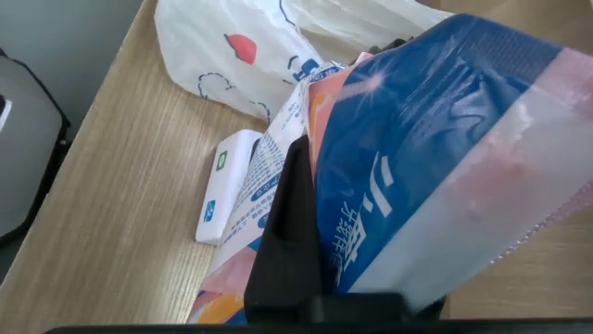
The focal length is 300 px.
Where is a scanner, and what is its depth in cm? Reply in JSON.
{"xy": [225, 184], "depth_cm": 22.7}
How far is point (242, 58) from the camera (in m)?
0.249
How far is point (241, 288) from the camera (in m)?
0.098
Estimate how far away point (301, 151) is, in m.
0.098
